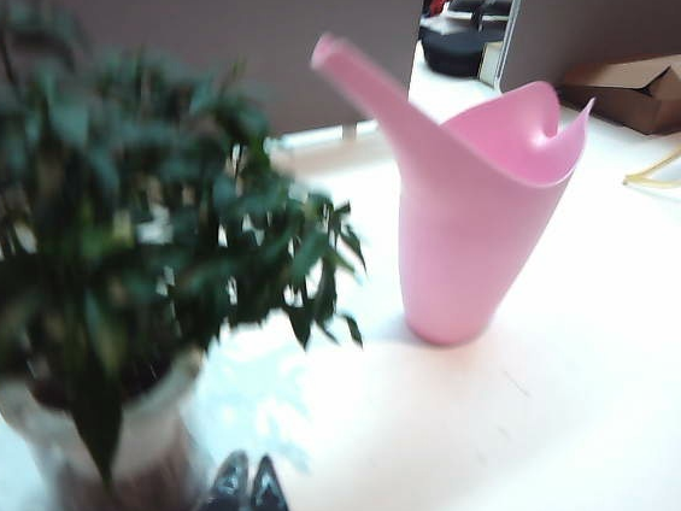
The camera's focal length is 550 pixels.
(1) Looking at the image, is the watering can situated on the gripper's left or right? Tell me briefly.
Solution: Pretty sure it's right.
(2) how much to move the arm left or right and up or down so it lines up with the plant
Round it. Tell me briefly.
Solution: 5 centimeters to the left and 1 centimeter up, then it's aligned.
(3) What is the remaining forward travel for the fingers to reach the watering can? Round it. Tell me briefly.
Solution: The watering can: 29 centimeters.
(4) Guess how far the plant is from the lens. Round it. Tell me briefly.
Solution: The camera is 15 centimeters from the plant.
